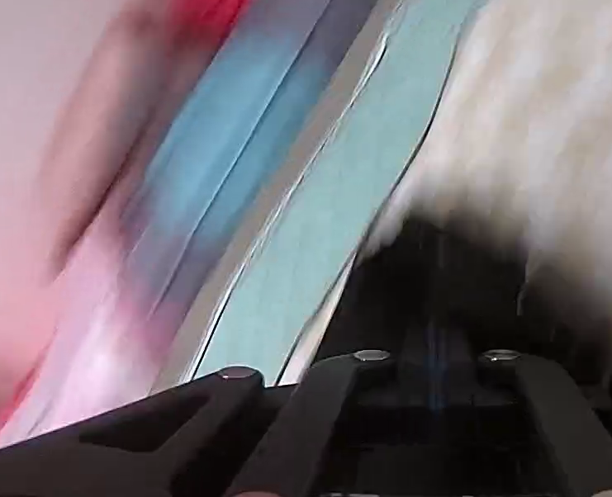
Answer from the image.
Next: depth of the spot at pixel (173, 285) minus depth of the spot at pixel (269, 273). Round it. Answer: 52 cm.
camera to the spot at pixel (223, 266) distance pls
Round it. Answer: 33 cm.
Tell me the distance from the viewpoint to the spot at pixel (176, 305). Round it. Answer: 80 cm.
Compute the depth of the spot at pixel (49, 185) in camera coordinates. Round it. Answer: 111 cm.
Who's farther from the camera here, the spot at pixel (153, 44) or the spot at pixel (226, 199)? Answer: The spot at pixel (153, 44).
